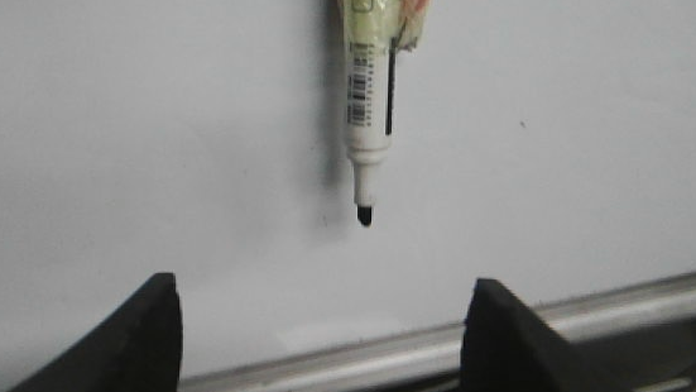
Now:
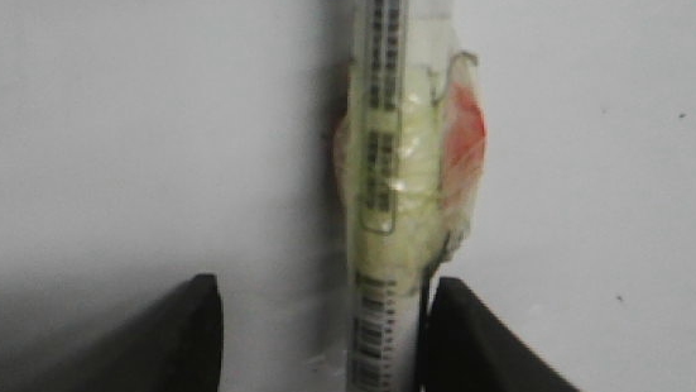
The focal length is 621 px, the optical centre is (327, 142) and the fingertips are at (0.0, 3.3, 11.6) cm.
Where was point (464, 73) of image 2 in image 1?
out of view
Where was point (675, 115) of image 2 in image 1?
out of view
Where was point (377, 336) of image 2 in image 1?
[362, 84]
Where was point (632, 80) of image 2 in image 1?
out of view
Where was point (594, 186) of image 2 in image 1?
[505, 33]
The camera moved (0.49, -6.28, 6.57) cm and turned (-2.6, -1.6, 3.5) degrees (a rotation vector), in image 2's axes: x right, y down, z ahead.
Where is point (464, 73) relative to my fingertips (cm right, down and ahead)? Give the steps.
In image 1: out of view, so can't triangulate
Depth by eye ~ 10.9 cm
Right of the camera = (x - centre x) * depth / focal length = (464 - 327) * 10.9 / 621 = 2.4 cm
Down from the camera = (y - centre y) * depth / focal length = (73 - 142) * 10.9 / 621 = -1.2 cm
Offset = (right, down, depth) - fingertips = (2.4, -1.2, 10.9) - (0.0, 3.3, 11.6) = (2.4, -4.5, -0.7) cm
Between the fingers? no
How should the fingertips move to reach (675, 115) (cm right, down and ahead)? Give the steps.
In image 1: out of view, so can't triangulate
Depth by eye ~ 13.5 cm
Right of the camera = (x - centre x) * depth / focal length = (675 - 327) * 13.5 / 621 = 7.6 cm
Down from the camera = (y - centre y) * depth / focal length = (115 - 142) * 13.5 / 621 = -0.6 cm
Offset = (right, down, depth) - fingertips = (7.6, -0.6, 13.5) - (0.0, 3.3, 11.6) = (7.6, -3.9, 1.9) cm
Between the fingers? no
